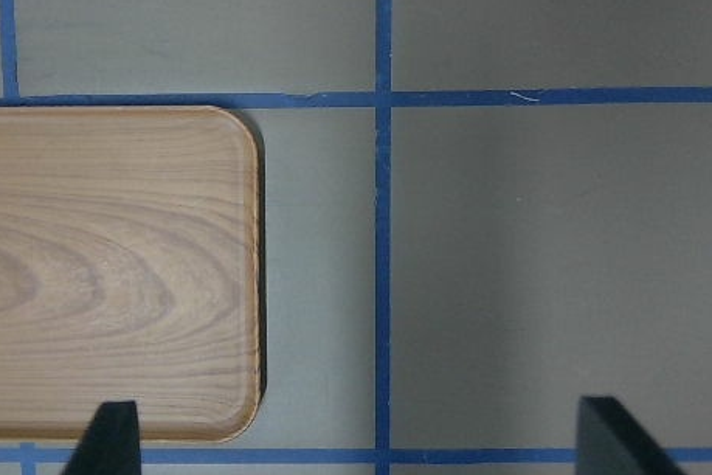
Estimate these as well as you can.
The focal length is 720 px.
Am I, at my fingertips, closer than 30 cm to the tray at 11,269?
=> No.
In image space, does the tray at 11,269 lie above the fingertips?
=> Yes.
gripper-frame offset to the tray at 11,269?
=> 20.6 cm to the left, 5.2 cm down and 31.7 cm forward.
